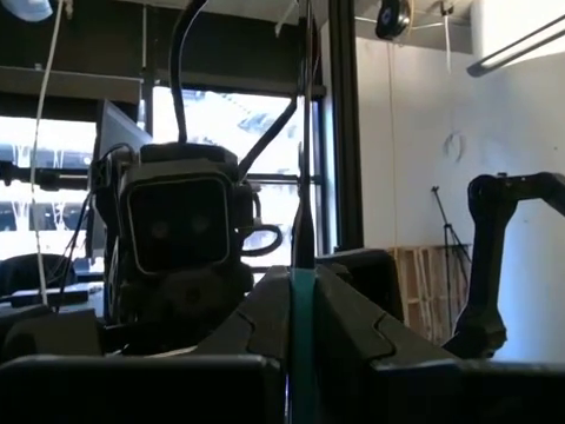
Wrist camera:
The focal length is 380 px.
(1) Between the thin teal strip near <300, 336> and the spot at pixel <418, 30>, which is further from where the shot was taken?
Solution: The spot at pixel <418, 30>.
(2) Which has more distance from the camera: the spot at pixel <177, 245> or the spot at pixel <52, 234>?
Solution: The spot at pixel <52, 234>.
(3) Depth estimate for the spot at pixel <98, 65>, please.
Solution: 9.6 ft.
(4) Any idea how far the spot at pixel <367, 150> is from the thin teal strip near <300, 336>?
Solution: 10.3 ft.
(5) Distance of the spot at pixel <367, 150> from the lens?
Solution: 10.2 ft.
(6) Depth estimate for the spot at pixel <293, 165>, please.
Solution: 11.5 ft.
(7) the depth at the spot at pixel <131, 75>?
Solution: 9.9 ft.
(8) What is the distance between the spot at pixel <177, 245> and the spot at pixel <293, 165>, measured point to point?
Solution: 11.0 ft.
